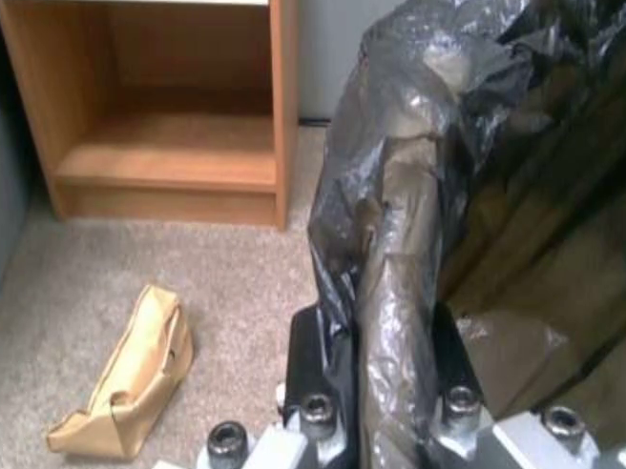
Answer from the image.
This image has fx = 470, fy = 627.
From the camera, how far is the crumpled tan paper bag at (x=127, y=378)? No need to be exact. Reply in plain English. Its depth is about 20 inches.
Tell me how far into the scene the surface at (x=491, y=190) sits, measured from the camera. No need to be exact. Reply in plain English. The surface at (x=491, y=190) sits about 6 inches away.
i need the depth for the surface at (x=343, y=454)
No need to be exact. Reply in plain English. That's 4 inches.
